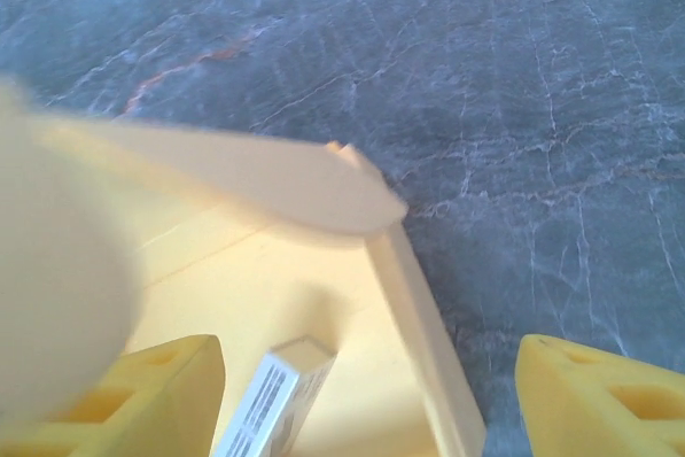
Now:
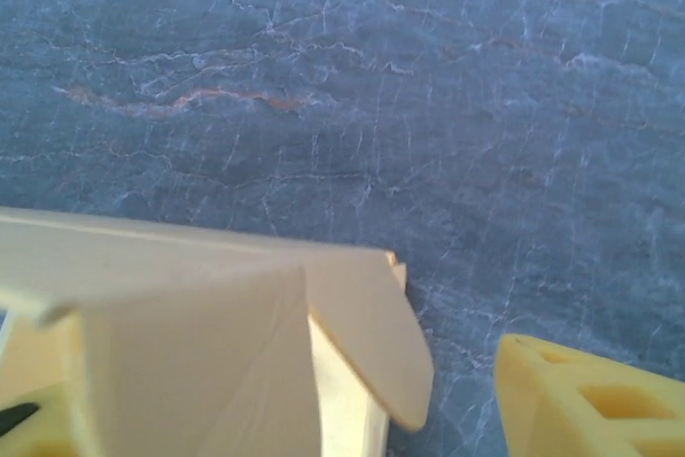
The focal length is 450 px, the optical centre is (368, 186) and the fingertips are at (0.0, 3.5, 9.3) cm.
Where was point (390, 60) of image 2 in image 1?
out of view
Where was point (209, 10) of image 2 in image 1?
[116, 3]
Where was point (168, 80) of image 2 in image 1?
[110, 91]
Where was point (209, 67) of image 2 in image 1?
[142, 56]
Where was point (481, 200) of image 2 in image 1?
[474, 34]
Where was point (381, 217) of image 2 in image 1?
[379, 107]
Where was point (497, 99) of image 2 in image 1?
out of view
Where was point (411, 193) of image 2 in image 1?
[398, 67]
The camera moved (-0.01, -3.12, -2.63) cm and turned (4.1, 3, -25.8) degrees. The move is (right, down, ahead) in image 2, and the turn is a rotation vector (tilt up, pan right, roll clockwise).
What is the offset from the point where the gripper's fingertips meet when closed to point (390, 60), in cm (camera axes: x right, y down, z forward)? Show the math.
Match in image 1: out of view, so can't triangulate
Depth ≈ 24.7 cm
Right of the camera = (x − centre x) × depth ÷ focal length = (390 − 368) × 24.7 ÷ 450 = 1.2 cm
Down from the camera = (y − centre y) × depth ÷ focal length = (60 − 186) × 24.7 ÷ 450 = -6.9 cm
From the fingertips = (right, down, depth) − fingertips = (1.2, -6.9, 24.7) − (0.0, 3.5, 9.3) = (1.2, -10.4, 15.4) cm
Between the fingers? no
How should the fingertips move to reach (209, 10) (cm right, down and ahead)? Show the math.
Match in image 1: (116, 3)
Lens distortion: small
Corrected for the turn = (116, 3) rotated by (-4.1, -3, 25.8) degrees = (192, -60)
Parallax in y = -60 − 10 = -70 px
Pixels from centre = -60 − 186 = -246 px
Depth = (focal length × move down − pixels from centre × move ahead) ÷ parallax = (450 × (-3.12) − (-246) × (-2.63)) ÷ (-70) = (-1404 − 646.98) ÷ (-70) = -2050.98 ÷ (-70) = 29.3 cm
Right of the camera = (x − centre x) × depth ÷ focal length = (209 − 368) × 29.3 ÷ 450 = -10.4 cm
Down from the camera = (y − centre y) × depth ÷ focal length = (10 − 186) × 29.3 ÷ 450 = -11.5 cm
From the fingertips = (right, down, depth) − fingertips = (-10.4, -11.5, 29.3) − (0.0, 3.5, 9.3) = (-10.4, -15.0, 20.0) cm
Between the fingers? no
